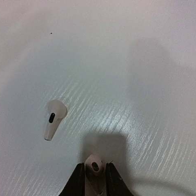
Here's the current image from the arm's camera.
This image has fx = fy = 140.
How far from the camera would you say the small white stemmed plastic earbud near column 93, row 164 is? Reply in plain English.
It's 9.4 centimeters away.

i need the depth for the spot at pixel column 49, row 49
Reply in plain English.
About 13.5 centimeters from the camera.

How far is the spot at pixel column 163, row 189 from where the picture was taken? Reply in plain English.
About 8.7 centimeters from the camera.

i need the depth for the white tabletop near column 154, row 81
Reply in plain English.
Looks like 11.5 centimeters.

